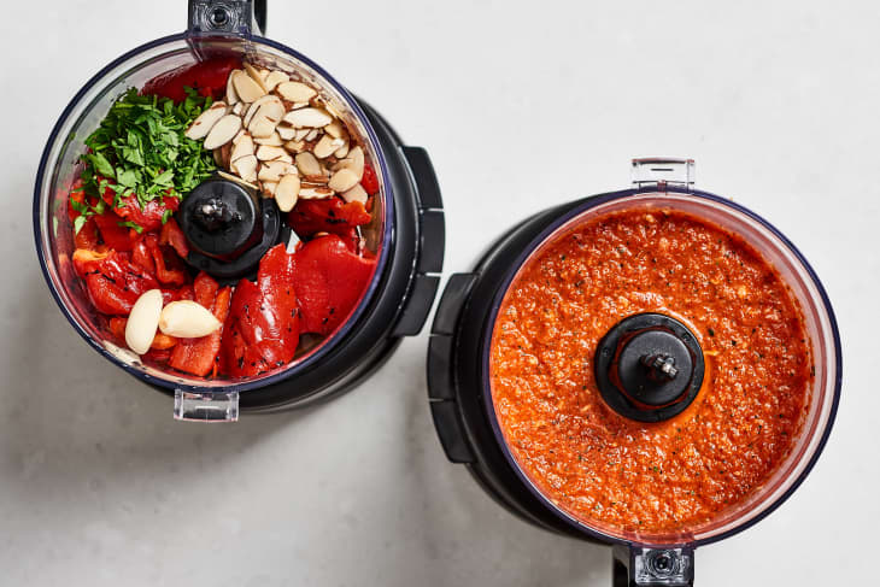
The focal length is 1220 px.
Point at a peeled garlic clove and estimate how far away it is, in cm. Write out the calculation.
Pixel: (144, 321)
Endpoints: (134, 351), (153, 289)
Size in the image = √((153 − 134)² + (351 − 289)²) = 65 px
True size ≈ 2.9 cm
Depth = focal length × true size ÷ size in the image = 1220 × 2.9 ÷ 65 = 54.4 cm
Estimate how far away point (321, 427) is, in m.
0.665
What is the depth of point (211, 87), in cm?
57.7
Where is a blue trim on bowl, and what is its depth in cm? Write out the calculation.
Pixel: (521, 263)
Endpoints: (485, 353), (839, 371)
Size in the image = √((839 − 485)² + (371 − 353)²) = 354 px
True size ≈ 15.4 cm
Depth = focal length × true size ÷ size in the image = 1220 × 15.4 ÷ 354 = 53.1 cm
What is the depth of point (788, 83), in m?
0.686
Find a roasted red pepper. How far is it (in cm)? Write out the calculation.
Pixel: (263, 318)
Endpoints: (245, 376), (283, 246)
Size in the image = √((283 − 245)² + (376 − 246)²) = 135 px
True size ≈ 6.2 cm
Depth = focal length × true size ÷ size in the image = 1220 × 6.2 ÷ 135 = 56.0 cm
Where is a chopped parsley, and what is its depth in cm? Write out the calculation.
Pixel: (144, 153)
Endpoints: (72, 206), (210, 104)
Size in the image = √((210 − 72)² + (206 − 104)²) = 172 px
True size ≈ 7.9 cm
Depth = focal length × true size ÷ size in the image = 1220 × 7.9 ÷ 172 = 56.0 cm
